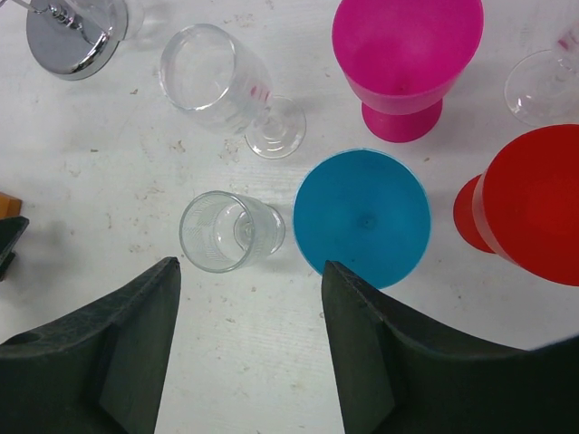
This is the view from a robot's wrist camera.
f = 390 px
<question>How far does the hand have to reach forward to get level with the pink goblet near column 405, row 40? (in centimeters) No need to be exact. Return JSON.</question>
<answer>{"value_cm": 16}</answer>
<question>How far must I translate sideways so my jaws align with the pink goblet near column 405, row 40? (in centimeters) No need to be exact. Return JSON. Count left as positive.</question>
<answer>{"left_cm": -10}</answer>
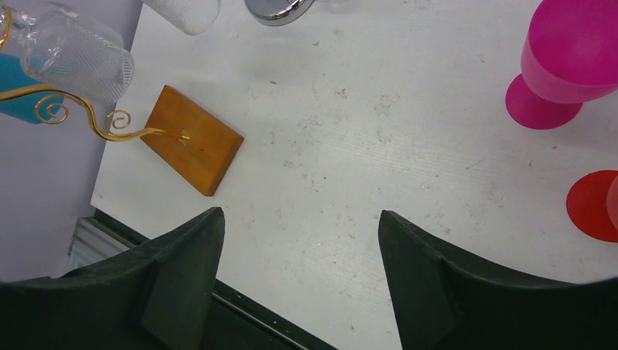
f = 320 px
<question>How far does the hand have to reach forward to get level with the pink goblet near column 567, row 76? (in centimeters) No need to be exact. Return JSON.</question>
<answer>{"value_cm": 11}</answer>
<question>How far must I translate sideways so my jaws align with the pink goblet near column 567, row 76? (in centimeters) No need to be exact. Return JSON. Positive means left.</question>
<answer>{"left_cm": -19}</answer>
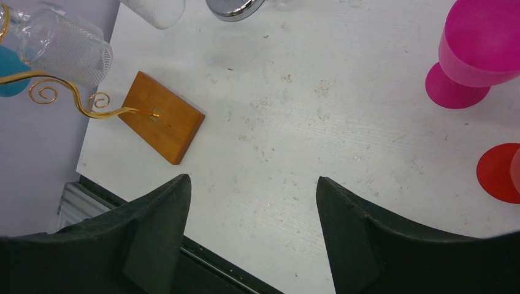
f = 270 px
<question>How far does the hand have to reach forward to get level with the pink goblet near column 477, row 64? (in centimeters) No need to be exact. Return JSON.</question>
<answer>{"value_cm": 11}</answer>
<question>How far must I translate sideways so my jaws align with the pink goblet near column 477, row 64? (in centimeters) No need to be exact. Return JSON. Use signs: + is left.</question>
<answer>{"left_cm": -19}</answer>
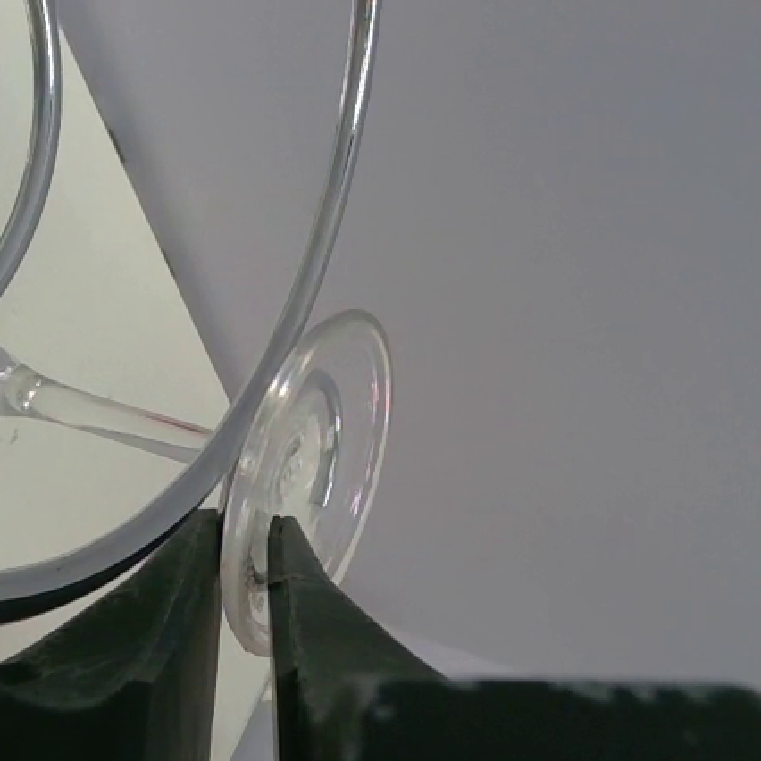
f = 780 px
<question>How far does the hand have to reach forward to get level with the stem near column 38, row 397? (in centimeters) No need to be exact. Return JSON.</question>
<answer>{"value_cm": 20}</answer>
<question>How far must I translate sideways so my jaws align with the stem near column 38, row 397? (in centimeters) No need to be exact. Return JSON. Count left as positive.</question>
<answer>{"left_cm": 13}</answer>
